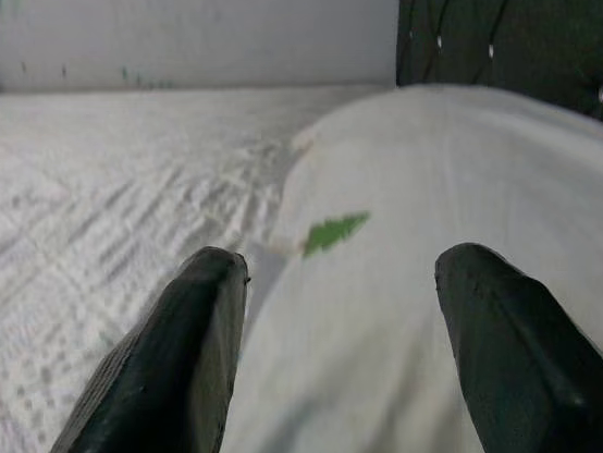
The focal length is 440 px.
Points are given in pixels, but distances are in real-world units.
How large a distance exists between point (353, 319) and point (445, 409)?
0.055 meters

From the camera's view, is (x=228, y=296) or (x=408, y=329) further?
(x=408, y=329)

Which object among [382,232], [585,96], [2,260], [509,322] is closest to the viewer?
[509,322]

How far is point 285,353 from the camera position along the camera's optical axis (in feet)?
0.672

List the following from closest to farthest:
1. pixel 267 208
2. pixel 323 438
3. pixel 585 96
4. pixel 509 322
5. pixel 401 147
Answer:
pixel 509 322
pixel 323 438
pixel 401 147
pixel 585 96
pixel 267 208

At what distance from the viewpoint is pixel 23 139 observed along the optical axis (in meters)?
0.954

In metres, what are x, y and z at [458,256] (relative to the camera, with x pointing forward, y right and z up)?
(0.096, 0.035, -0.007)

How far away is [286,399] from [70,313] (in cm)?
32.4

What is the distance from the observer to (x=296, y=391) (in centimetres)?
18.8

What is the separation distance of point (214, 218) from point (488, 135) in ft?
1.271

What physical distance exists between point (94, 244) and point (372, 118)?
36.9cm

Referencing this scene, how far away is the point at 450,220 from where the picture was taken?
234 mm

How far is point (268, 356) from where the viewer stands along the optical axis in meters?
0.209

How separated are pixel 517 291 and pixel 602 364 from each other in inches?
0.66

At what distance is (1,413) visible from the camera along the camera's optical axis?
329 mm

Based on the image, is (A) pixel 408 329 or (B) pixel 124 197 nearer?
(A) pixel 408 329

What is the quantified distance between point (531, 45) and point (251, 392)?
0.549 m

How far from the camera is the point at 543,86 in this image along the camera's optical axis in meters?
0.517

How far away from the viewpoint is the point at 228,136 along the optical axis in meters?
0.921

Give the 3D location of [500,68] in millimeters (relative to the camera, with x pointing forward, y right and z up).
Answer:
(627, 284, 226)

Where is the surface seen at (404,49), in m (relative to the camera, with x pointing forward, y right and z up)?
(1.191, 0.277, 0.477)

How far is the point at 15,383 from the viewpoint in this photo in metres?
0.352

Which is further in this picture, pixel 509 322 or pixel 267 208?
pixel 267 208
